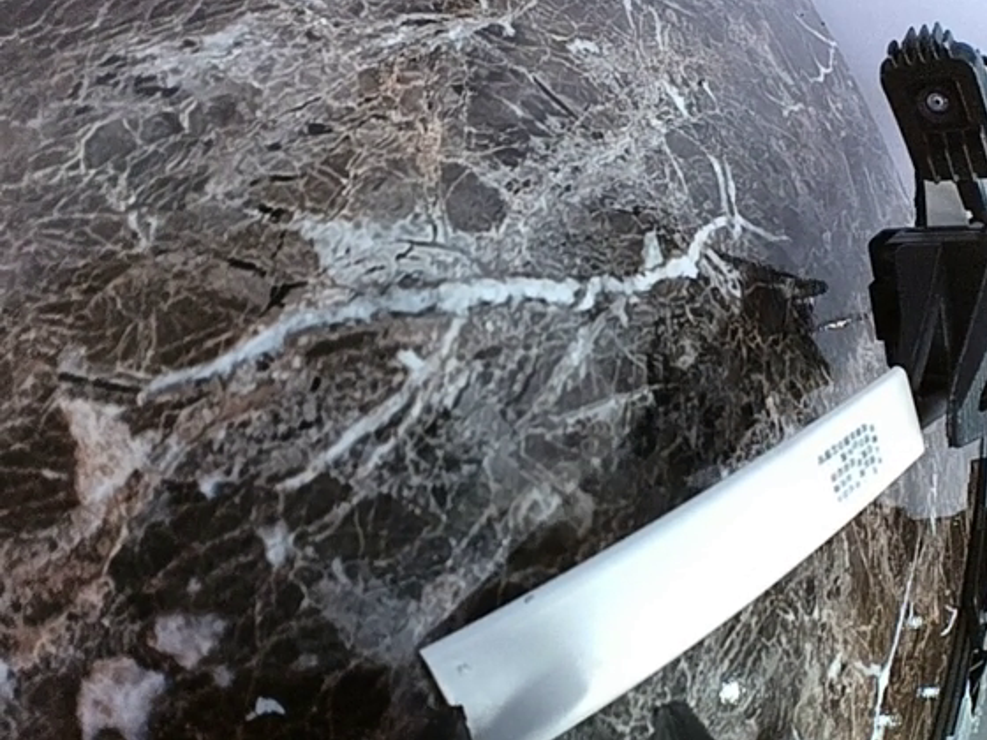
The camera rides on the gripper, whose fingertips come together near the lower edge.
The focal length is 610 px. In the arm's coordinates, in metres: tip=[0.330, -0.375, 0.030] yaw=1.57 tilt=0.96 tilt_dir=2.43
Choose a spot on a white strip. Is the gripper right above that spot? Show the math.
White strip: at (554, 656)
Where the gripper would land: (531, 719)
Offset right in the picture ≈ 0.003 m
Offset up in the picture ≈ 0.011 m
Picture right, in the arm's axes = (cos(yaw), sin(yaw)) = (cos(1.57), sin(1.57)) = (0.001, 1.000)
Picture up, in the arm's axes = (-sin(yaw), cos(yaw)) = (-1.000, 0.001)
Move = offset right · picture right + offset up · picture up = 0.003 · (0.001, 1.000) + 0.011 · (-1.000, 0.001) = (-0.011, 0.003) m
Goal = tip + move = (0.330, -0.375) + (-0.011, 0.003) = (0.319, -0.372) m
Distance to move = √((-0.011)² + 0.003²) = 0.011 m
Lined up (within 0.02 m)? 0.011 < 0.02, so yes
